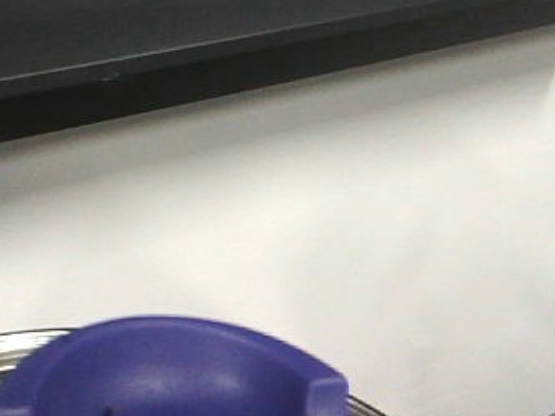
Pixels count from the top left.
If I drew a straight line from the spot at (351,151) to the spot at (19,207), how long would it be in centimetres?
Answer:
I'd say 17.5 cm.
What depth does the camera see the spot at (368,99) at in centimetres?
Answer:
Roughly 42.8 cm from the viewpoint.
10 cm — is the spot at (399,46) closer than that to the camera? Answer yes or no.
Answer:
no
